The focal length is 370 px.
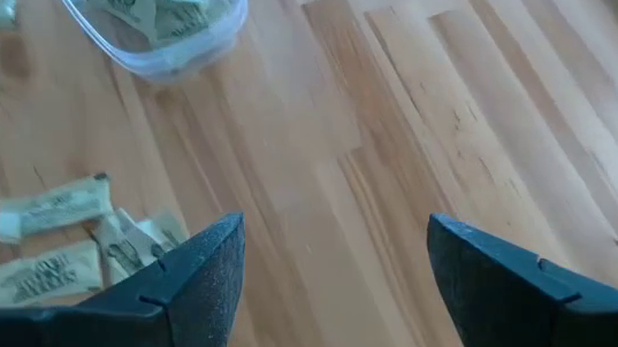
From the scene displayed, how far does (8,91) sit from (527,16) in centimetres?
38.7

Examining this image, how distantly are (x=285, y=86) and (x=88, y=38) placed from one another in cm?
14.0

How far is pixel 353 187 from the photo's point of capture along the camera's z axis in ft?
0.81

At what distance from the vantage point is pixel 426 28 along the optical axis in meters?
0.29

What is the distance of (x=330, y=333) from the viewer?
0.22 m

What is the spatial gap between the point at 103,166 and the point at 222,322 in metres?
0.19

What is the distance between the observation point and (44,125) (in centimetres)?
23.4

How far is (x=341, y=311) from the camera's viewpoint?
228 millimetres

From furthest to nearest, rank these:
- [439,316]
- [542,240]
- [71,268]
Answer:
[542,240], [439,316], [71,268]

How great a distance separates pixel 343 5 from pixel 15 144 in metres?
0.24

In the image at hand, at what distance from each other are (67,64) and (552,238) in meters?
0.35

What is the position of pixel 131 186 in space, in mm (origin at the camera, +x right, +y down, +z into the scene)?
(-110, 8, 231)

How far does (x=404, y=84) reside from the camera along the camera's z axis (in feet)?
0.89

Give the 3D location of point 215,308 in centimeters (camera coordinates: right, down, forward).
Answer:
(-2.0, 2.9, 8.2)

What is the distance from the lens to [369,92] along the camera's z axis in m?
0.27

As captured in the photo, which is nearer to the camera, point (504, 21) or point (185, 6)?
point (185, 6)

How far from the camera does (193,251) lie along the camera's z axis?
80 mm

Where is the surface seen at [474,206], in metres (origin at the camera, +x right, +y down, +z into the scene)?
(0.113, 0.022, 0.255)

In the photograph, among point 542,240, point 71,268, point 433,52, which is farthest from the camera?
point 433,52

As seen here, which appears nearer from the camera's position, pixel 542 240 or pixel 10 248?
pixel 10 248

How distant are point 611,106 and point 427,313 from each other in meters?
0.22

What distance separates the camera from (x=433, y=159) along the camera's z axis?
0.26 metres
